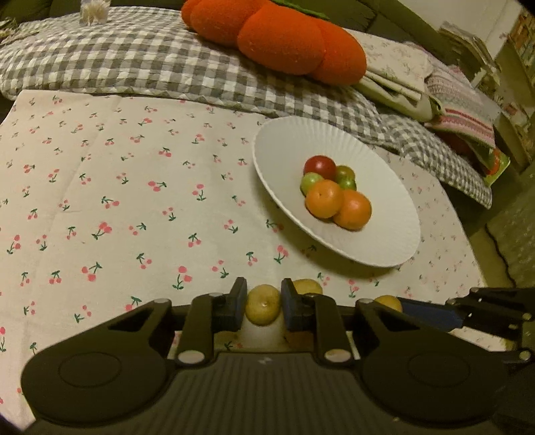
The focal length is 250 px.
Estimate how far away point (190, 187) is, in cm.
21.9
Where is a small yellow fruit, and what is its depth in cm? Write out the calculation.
Pixel: (263, 303)
Endpoints: (261, 326), (265, 284)
Size in pixels = √((265 − 261)² + (326 − 284)²) = 42 px
Actual size ≈ 3.0 cm
Distance = focal length × actual size / size in pixels = 250 × 3.0 / 42 = 17.9 cm
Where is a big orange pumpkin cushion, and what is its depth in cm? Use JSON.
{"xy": [278, 37], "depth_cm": 26.9}
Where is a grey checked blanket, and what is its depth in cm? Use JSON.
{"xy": [134, 57], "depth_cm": 25.5}
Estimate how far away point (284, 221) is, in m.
0.237
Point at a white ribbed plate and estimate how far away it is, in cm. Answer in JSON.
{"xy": [385, 241], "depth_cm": 24.1}
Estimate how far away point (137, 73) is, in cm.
25.9
